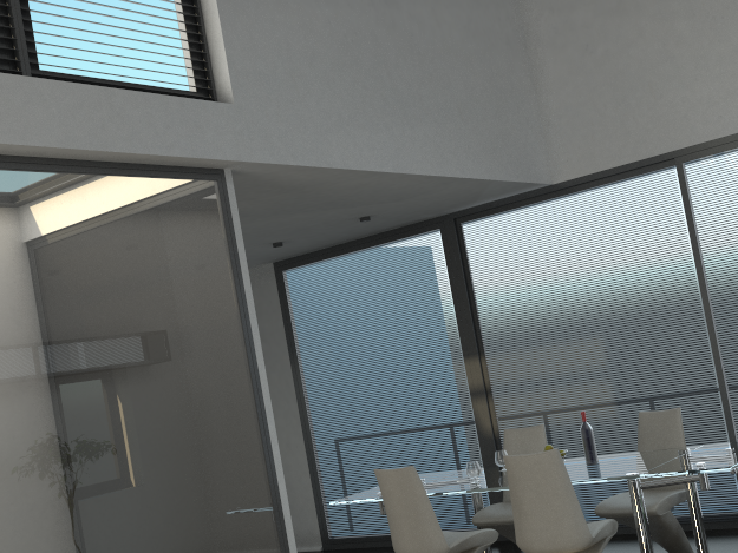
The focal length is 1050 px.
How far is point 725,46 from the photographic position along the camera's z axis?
7.15m

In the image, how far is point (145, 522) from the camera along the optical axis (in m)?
4.65

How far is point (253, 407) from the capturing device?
5298 millimetres

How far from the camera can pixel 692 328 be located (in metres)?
7.38

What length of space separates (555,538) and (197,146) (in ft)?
9.01

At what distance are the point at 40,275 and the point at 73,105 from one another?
29.7 inches

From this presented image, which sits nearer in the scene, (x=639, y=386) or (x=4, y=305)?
(x=4, y=305)

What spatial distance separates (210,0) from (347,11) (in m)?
1.11

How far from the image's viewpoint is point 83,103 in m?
4.66

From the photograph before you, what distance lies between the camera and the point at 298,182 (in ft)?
20.2

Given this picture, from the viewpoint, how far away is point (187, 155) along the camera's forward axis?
5078 mm

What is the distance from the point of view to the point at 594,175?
7780mm

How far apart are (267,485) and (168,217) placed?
1.42 metres

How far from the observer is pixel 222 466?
16.6 ft

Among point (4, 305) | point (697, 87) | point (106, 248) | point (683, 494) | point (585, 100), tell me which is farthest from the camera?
point (585, 100)

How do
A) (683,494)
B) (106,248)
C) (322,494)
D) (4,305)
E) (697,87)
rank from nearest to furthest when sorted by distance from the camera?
(4,305) → (106,248) → (683,494) → (697,87) → (322,494)

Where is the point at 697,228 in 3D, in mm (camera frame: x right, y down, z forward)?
(2312, -341, 7303)

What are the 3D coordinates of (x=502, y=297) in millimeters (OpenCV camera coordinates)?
(1068, 171, 8336)

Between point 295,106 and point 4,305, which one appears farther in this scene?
point 295,106

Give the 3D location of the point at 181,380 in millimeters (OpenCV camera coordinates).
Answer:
(-885, 492, 4972)

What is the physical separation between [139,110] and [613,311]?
4182mm

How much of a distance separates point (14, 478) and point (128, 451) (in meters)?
0.56

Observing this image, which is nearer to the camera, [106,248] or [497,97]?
[106,248]
